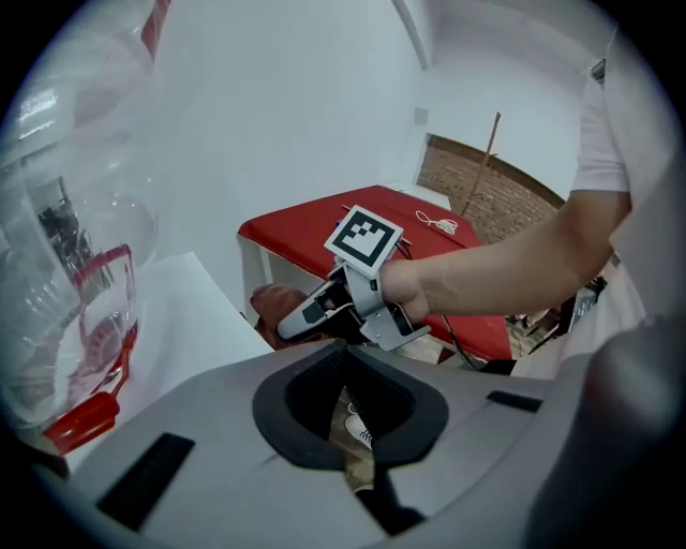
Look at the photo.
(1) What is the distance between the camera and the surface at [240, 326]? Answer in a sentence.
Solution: Along the camera's viewing axis, the surface at [240, 326] is 14.1 cm out.
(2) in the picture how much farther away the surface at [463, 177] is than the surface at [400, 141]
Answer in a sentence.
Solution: Compared with the surface at [400, 141], the surface at [463, 177] is farther from the lens by 33.0 cm.
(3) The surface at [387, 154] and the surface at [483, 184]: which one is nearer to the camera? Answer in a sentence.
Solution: Comparing how far the surface at [387, 154] and the surface at [483, 184] are from the camera, the nearer is the surface at [387, 154].
